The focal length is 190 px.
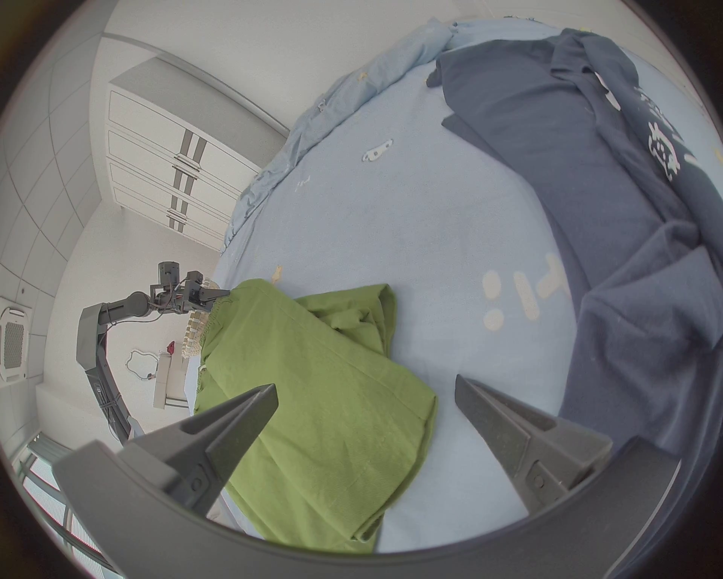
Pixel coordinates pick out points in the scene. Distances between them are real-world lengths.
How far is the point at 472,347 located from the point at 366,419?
0.072 meters

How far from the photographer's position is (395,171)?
7.44 inches

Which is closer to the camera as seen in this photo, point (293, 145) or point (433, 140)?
point (433, 140)

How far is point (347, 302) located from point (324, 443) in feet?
0.328

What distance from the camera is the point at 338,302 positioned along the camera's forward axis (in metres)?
0.143

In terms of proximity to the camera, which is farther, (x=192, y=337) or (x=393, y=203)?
(x=192, y=337)

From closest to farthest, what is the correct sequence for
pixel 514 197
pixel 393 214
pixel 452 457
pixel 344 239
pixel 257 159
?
1. pixel 452 457
2. pixel 514 197
3. pixel 393 214
4. pixel 344 239
5. pixel 257 159

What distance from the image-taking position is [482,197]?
0.114m

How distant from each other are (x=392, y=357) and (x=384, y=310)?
30mm

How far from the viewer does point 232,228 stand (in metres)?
0.963

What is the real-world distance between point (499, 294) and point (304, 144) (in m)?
0.671

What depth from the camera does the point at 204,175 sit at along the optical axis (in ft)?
3.664

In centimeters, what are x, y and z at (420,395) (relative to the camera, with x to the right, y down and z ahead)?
(3.0, 5.3, 8.9)

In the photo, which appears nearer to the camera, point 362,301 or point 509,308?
point 509,308

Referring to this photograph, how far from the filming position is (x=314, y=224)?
0.882 ft

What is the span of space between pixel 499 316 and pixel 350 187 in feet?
0.750

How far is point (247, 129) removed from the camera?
3.508 ft

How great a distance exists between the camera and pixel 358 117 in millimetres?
369

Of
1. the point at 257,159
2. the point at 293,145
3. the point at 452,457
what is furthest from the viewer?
the point at 257,159

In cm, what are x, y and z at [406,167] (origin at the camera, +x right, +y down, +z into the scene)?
(4.8, -12.6, 17.9)

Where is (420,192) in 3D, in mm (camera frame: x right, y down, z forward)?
(52, -85, 155)

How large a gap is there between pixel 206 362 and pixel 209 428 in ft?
1.090

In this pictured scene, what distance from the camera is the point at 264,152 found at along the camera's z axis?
1164mm
